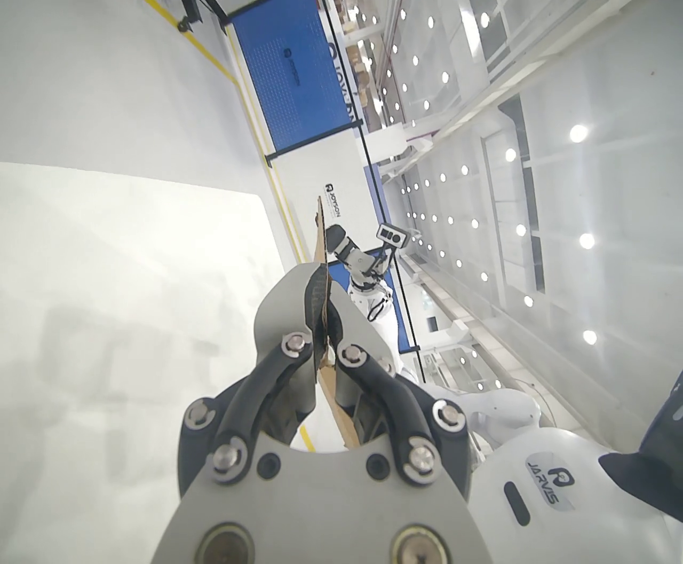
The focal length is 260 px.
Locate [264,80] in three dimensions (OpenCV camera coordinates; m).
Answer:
(-0.691, -2.321, 2.773)

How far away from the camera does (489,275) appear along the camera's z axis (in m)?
5.917

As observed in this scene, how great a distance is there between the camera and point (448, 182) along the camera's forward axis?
6516mm

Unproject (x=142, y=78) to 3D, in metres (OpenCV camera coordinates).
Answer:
(-0.962, -1.086, 1.236)

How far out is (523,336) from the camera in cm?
517.2

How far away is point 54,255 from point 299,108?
325.7cm

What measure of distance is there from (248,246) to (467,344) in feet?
22.963

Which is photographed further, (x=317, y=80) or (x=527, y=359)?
(x=527, y=359)

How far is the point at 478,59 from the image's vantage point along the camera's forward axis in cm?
414.3

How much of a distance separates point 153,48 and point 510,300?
21.945ft

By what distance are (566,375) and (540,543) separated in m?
5.745

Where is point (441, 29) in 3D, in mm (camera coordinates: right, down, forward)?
(2314, -5169, 4735)

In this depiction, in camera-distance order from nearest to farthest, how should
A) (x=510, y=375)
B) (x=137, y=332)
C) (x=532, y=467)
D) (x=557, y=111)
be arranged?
(x=137, y=332) → (x=532, y=467) → (x=557, y=111) → (x=510, y=375)

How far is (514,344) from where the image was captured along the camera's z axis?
5.441 m

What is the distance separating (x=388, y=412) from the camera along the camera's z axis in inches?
2.71

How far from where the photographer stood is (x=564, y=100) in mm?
3253

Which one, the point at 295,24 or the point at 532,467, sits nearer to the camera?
the point at 532,467

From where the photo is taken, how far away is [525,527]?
333 mm

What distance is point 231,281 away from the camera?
1.601 ft

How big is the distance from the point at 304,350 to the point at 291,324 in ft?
0.056

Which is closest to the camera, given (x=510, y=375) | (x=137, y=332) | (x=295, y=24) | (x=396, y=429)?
(x=396, y=429)

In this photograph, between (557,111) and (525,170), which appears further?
(525,170)

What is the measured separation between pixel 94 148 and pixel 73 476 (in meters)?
1.195
